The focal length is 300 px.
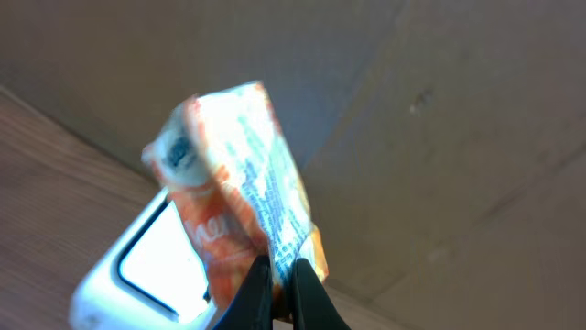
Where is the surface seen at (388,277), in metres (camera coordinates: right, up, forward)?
(0.102, -0.118, 0.307)

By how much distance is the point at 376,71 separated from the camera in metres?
0.195

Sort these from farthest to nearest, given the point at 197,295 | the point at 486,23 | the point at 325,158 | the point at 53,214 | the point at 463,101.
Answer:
the point at 53,214, the point at 325,158, the point at 197,295, the point at 463,101, the point at 486,23

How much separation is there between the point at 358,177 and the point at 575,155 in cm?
13.8

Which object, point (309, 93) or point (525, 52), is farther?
point (309, 93)

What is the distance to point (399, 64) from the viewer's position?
18.8 centimetres

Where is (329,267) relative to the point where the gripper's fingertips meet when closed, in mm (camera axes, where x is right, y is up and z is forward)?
(43, -80, 234)

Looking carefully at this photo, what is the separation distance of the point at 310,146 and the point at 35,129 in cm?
31.8

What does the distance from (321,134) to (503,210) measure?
0.482 ft

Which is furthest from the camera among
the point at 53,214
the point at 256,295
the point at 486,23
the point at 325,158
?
the point at 53,214

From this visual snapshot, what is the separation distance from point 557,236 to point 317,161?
18.6cm

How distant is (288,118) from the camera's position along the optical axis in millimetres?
239

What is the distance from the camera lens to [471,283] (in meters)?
0.272

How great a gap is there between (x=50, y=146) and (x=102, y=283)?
21.3 cm

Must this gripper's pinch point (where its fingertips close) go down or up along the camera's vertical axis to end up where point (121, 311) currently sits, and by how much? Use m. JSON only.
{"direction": "down", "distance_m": 0.063}

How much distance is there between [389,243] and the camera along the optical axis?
0.278 metres

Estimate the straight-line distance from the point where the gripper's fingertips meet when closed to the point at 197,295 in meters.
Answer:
0.144

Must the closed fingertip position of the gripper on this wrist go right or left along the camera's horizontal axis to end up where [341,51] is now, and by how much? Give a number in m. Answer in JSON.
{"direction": "right", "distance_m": 0.034}

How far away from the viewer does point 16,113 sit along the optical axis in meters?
0.338

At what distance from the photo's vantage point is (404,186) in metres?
0.238

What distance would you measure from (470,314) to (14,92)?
572 millimetres

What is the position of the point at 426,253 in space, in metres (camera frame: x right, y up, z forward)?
(0.124, -0.082, 0.270)

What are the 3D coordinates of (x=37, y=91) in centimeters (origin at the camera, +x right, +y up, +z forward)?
(-29.4, 8.5, 34.3)

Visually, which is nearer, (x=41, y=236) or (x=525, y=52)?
(x=525, y=52)

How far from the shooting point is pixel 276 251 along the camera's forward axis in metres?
0.088

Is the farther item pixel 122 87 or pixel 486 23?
pixel 122 87

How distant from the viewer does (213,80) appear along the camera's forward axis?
0.245m
